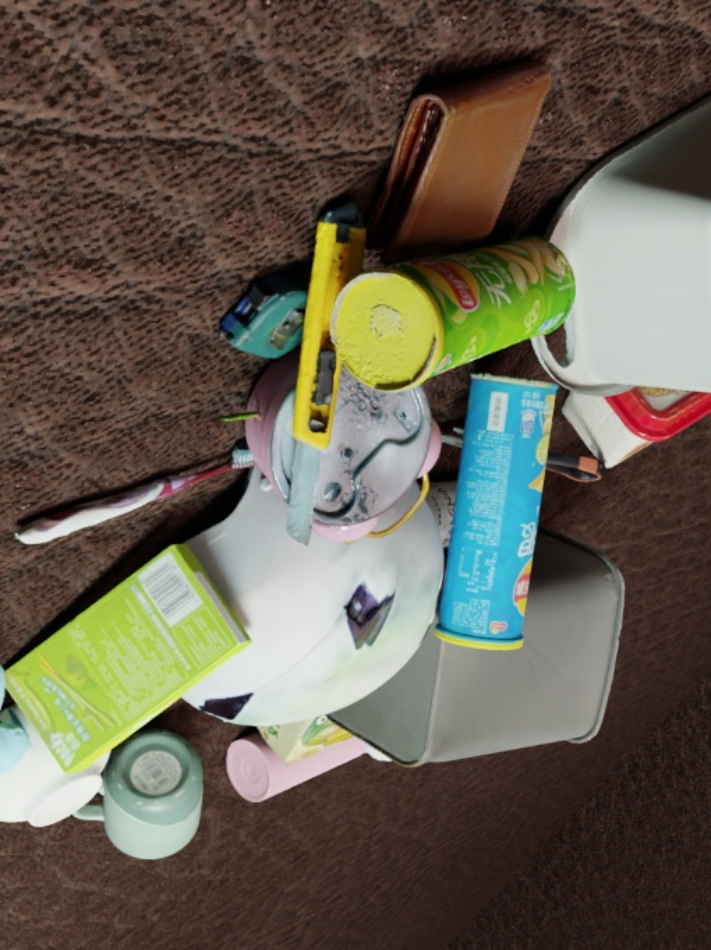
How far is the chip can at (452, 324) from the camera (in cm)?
81.9
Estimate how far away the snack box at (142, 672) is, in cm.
87.4
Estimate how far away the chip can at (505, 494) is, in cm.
100.9
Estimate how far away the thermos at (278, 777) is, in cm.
133.7
